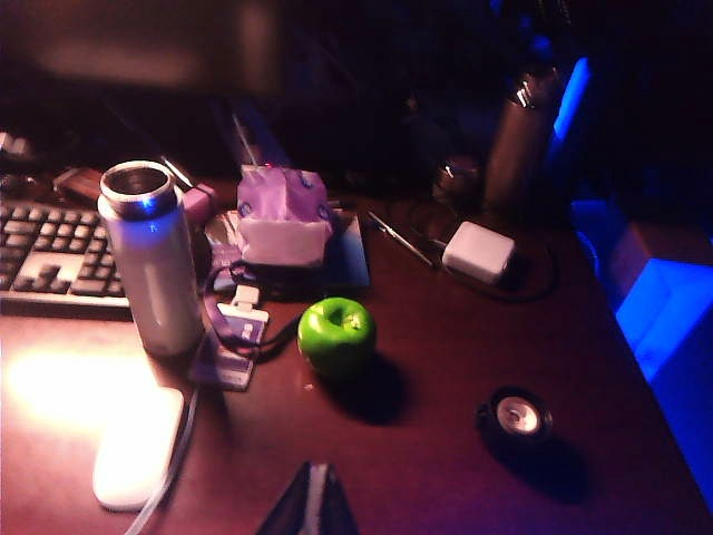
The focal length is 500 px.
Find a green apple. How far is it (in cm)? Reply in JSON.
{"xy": [335, 329], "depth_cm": 49.6}
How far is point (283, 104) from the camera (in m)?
0.97
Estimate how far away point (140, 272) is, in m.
0.46
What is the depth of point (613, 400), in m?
0.55
